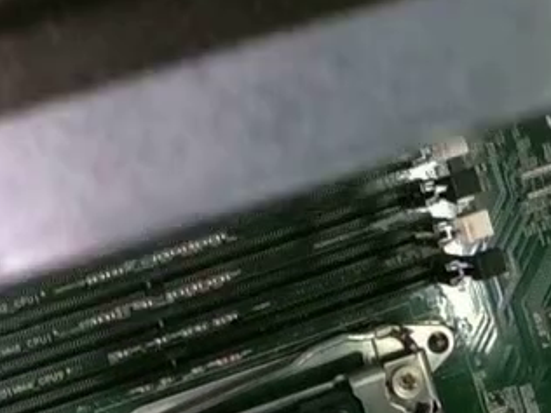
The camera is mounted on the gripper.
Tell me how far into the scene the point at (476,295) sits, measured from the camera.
18.9 cm

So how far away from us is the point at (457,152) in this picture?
17.1 cm

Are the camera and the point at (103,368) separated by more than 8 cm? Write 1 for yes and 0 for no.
1

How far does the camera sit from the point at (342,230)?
18.0 cm

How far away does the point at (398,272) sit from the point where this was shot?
18.2 cm

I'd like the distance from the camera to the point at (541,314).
19.2 cm

